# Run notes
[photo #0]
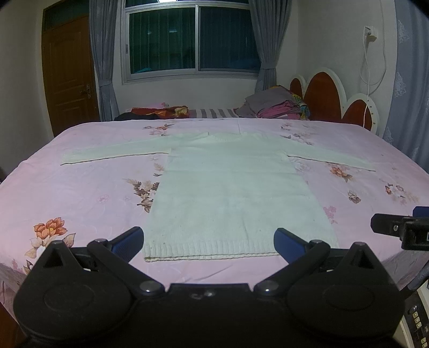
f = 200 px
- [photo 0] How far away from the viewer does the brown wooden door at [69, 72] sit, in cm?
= 169.7
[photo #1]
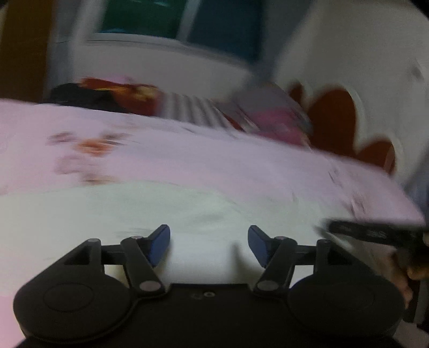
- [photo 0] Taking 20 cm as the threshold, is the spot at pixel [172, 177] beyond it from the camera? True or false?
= true
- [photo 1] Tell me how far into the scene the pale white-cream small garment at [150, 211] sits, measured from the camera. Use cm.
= 21.0
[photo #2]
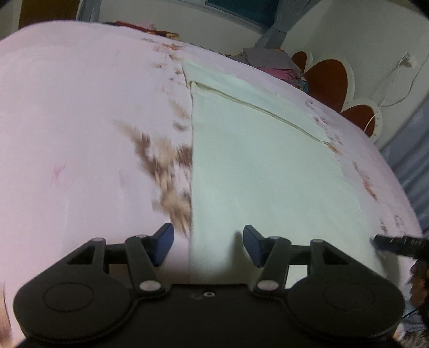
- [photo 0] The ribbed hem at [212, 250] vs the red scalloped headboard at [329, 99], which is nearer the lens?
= ribbed hem
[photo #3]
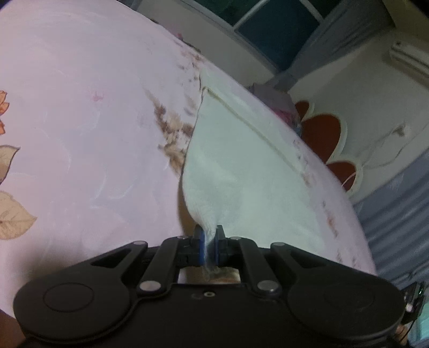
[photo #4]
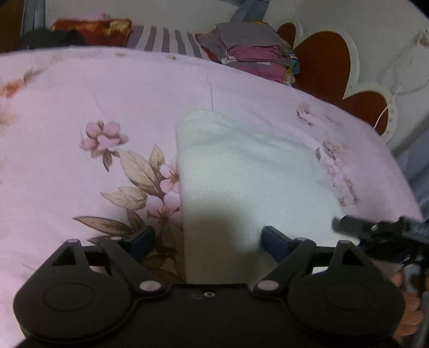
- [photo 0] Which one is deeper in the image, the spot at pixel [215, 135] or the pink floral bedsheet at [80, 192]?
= spot at pixel [215, 135]
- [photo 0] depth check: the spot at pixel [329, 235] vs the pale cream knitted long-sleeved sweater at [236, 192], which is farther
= pale cream knitted long-sleeved sweater at [236, 192]
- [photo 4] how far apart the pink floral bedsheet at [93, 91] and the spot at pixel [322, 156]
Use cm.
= 39.5
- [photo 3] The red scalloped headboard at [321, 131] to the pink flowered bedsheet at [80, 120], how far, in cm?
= 193.7
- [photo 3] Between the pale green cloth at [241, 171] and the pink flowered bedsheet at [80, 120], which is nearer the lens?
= pink flowered bedsheet
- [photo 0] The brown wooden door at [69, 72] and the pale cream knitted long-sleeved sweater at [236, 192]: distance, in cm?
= 254.5
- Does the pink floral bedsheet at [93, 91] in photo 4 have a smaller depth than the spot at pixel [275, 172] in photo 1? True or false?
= true
